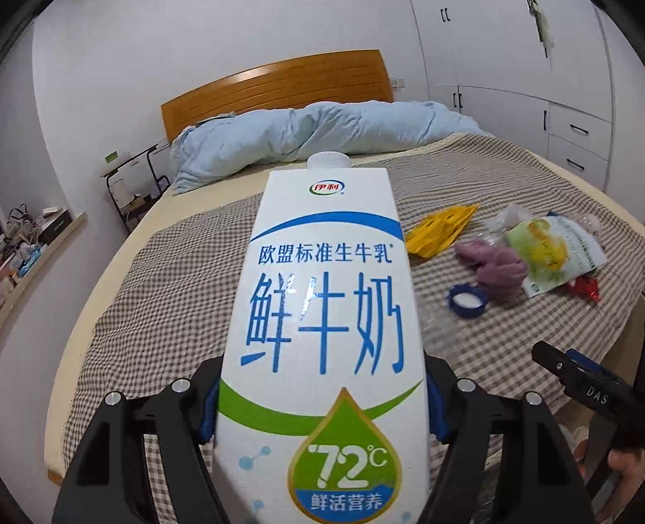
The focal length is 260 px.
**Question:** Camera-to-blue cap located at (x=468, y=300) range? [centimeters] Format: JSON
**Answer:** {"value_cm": 33.6}

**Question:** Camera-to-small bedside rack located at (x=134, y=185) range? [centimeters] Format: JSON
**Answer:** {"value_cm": 144.0}

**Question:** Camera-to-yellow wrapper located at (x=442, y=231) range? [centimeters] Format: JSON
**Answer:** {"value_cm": 46.3}

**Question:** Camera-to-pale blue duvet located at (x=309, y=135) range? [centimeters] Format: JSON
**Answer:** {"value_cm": 98.0}

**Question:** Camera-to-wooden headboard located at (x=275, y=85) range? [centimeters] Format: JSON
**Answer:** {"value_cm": 158.3}

